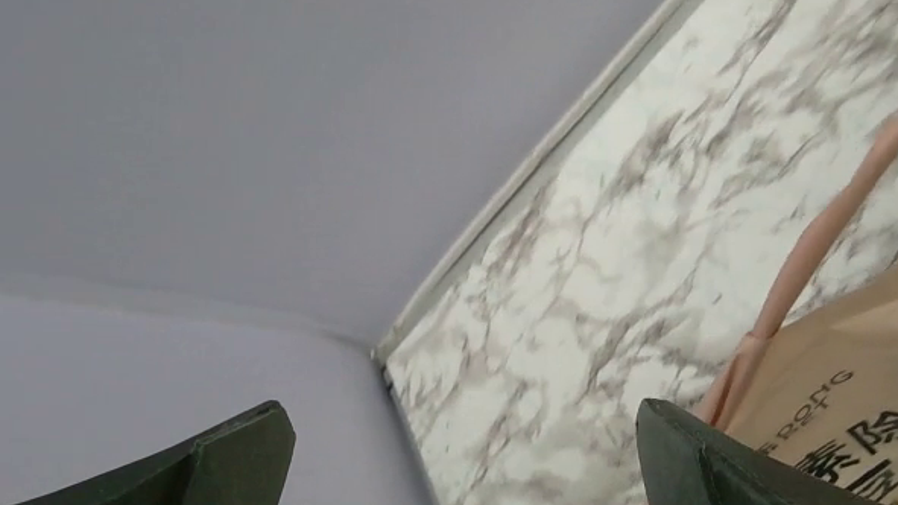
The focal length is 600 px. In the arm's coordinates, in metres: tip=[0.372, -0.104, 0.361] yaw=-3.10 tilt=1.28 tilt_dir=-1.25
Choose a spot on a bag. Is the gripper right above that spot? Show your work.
Bag: pixel (853, 393)
Spot straight below the gripper: (829, 478)
Gap right in the image ≈ 0.064 m
Gap up in the image ≈ 0.014 m
Image right, in the arm's axes = (cos(yaw), sin(yaw)) = (cos(-3.10), sin(-3.10)) = (-0.999, -0.042)
Image up, in the arm's axes = (-sin(yaw), cos(yaw)) = (0.042, -0.999)
Move = gap right × image right + gap up × image up = 0.064 × (-0.999, -0.042) + 0.014 × (0.042, -0.999) = (-0.063, -0.017) m
Goal = tip + move = (0.372, -0.104) + (-0.063, -0.017) = (0.309, -0.121) m
Length of the move = √((-0.063)² + (-0.017)²) = 0.065 m
Lined up (within 0.02 m)? 0.065 ≥ 0.02, so no
